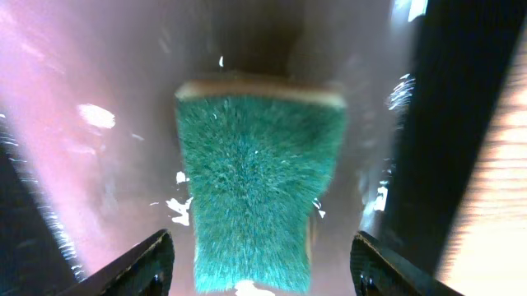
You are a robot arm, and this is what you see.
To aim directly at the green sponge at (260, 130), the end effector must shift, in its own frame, up.
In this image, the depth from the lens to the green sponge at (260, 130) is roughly 107 millimetres.
